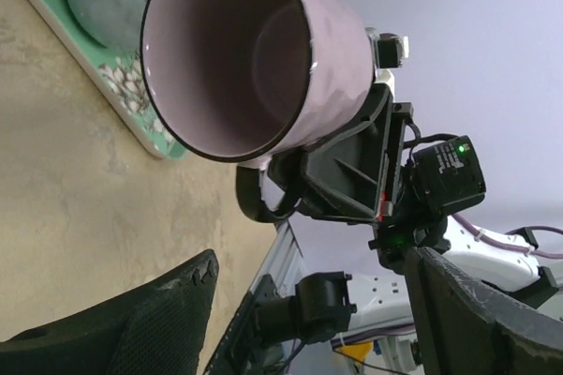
TCP to the green tray at (111, 67) along tool axis: 32.1 cm
end effector lateral offset to the green tray at (111, 67): left by 24.9 cm
